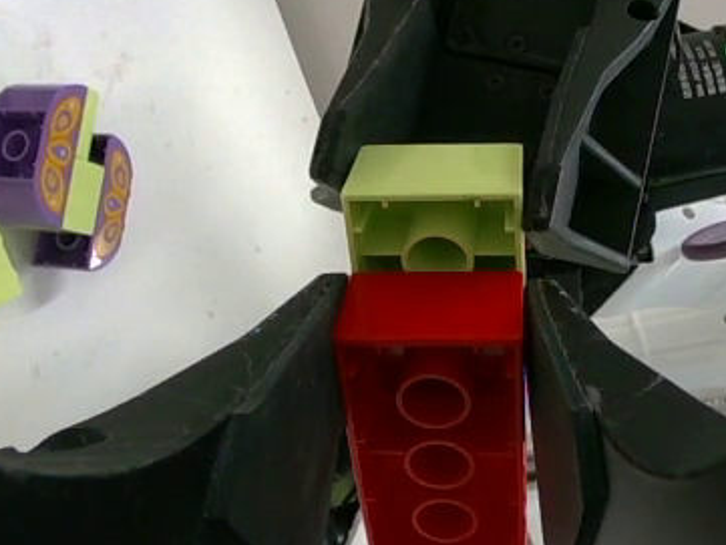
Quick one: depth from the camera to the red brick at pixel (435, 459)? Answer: about 148 mm
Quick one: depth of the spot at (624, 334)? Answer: about 484 mm
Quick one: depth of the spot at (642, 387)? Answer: about 89 mm
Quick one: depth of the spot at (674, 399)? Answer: about 85 mm
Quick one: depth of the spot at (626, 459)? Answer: about 63 mm
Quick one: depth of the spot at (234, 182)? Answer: about 583 mm
